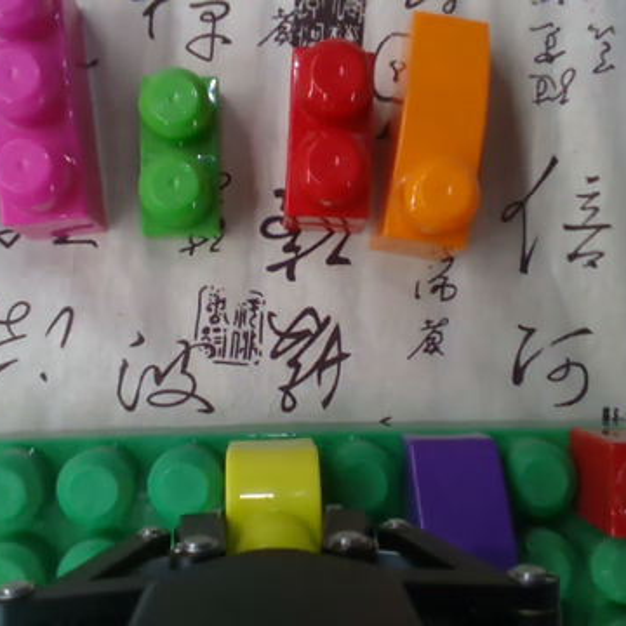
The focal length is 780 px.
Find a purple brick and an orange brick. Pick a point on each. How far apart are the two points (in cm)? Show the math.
Purple brick: at (458, 506), depth: about 26.7 cm
Orange brick: at (423, 228), depth: about 27.4 cm
Difference across the image: about 9.6 cm
Depth difference = 27.4 - 26.7 = 0.7 cm
Distance = sqrt(difference across the image^2 + depth difference^2) = sqrt(9.6^2 + 0.7^2) = 9.6 cm
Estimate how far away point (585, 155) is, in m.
0.327
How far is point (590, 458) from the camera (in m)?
0.277
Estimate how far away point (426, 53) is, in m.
0.298
